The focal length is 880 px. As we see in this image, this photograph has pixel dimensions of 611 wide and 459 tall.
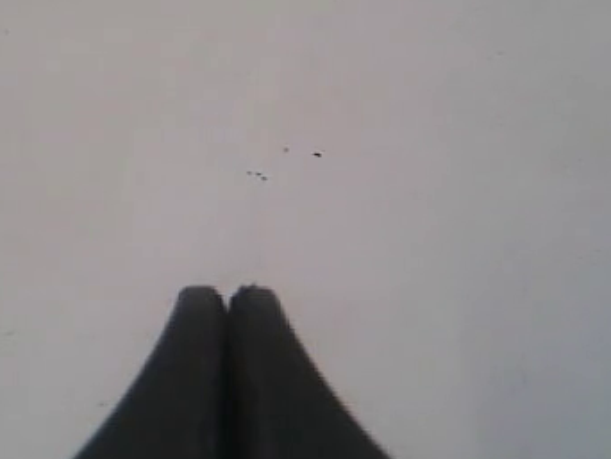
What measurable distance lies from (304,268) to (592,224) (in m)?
0.09

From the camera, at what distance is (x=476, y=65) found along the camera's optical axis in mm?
339

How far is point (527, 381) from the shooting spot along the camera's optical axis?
0.26 meters

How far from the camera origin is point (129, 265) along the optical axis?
296 millimetres

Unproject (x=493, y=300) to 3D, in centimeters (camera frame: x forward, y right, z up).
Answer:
(27.5, 5.5, -2.0)

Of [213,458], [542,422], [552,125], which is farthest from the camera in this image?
[552,125]

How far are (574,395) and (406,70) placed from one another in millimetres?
140

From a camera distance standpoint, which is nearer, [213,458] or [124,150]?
[213,458]

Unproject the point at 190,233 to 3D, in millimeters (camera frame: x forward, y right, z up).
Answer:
(302, -39, -1)

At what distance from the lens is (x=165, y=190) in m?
0.32

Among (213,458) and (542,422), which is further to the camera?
(542,422)

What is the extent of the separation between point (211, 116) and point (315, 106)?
0.04m

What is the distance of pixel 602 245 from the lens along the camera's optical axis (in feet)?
0.93

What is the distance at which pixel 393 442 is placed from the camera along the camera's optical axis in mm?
251

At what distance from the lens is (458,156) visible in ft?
1.02

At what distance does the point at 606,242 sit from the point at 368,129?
88mm

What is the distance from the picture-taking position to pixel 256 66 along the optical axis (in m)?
0.35

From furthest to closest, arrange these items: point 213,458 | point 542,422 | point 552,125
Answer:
point 552,125 > point 542,422 > point 213,458

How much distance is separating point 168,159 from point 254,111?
0.04m

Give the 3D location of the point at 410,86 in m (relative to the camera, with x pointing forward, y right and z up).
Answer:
(0.336, 0.040, 0.054)

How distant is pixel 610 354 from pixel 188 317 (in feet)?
0.60

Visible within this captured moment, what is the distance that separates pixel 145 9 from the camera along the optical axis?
38.9 centimetres

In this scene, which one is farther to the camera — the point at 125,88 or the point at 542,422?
the point at 125,88
